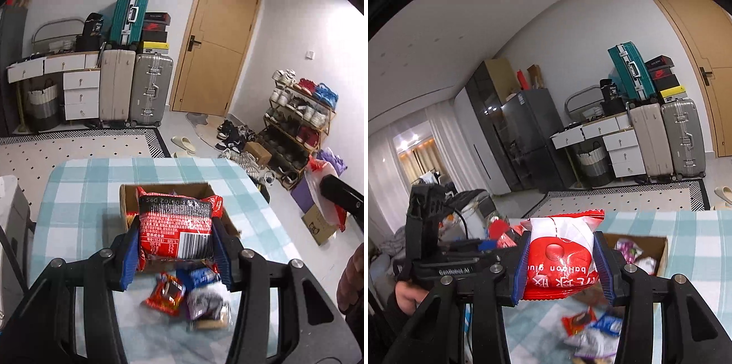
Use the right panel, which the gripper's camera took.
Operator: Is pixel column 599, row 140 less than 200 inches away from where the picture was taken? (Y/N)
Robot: Y
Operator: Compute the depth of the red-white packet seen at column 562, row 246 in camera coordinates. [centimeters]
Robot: 10.6 centimeters
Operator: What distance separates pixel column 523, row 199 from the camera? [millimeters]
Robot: 3163 millimeters
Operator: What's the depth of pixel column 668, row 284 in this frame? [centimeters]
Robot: 6.0 centimeters
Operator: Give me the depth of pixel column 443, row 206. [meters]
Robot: 0.166 meters
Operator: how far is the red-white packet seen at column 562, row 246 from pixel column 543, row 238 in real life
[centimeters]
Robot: 1.4 centimeters
